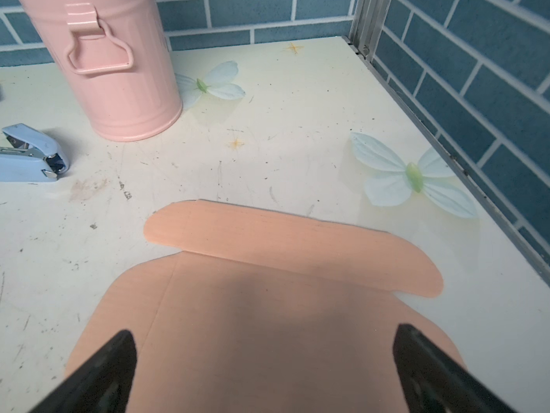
(1) If you ran np.flipud on the photo, which side would the blue stapler at column 17, row 155 appear on, left or right?
Solution: left
(2) Would a small leftward step of the gripper, as seen by the wrist camera, shrink its side-to-side gap to the blue stapler at column 17, row 155?
Solution: yes
